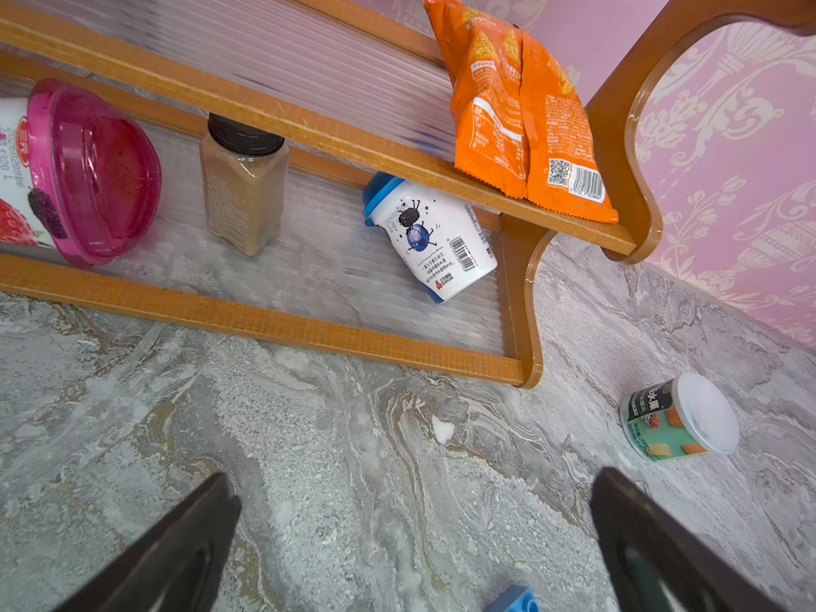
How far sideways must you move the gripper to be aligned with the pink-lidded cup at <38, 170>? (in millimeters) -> Left by 193 mm.
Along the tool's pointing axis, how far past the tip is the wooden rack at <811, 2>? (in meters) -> 0.151 m.
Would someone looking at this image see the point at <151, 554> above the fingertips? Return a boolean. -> False.
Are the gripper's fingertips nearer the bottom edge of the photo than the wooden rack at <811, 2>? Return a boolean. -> True.
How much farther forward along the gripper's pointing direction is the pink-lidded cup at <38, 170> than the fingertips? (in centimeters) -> 12.9 cm.
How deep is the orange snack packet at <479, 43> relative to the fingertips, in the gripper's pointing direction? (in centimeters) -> 18.5 cm.
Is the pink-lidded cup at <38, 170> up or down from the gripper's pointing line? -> Up.
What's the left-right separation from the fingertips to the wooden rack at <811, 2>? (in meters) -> Right by 0.190 m.
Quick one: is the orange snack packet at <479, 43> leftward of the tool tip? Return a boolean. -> False
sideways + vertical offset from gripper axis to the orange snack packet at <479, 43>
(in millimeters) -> Right by 37 mm, up by 106 mm.
